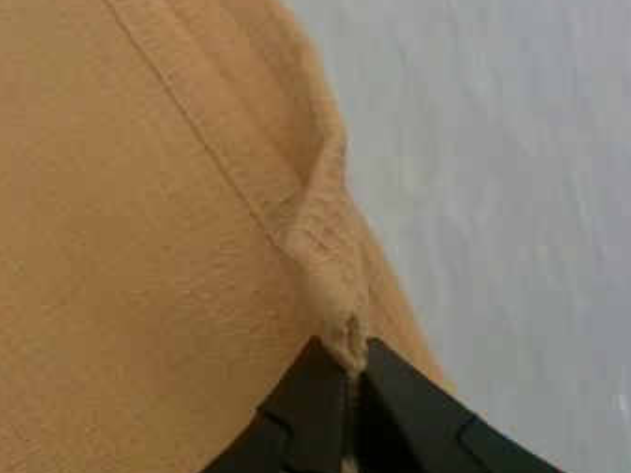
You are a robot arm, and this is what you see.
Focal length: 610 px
the point at 66,418 range from camera = 15.3 cm.
camera-to-point at 177,53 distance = 18.1 cm.
measured depth of the point at 590,345 = 20.4 cm.
the point at 101,444 depth from viewpoint = 15.3 cm.
the point at 594,289 distance from lens = 21.0 cm.
range to the point at 434,243 = 19.8 cm.
lens-to-point at 445,254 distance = 19.8 cm.
estimated 3D distance, the point at 434,243 to the point at 590,345 = 6.4 cm.
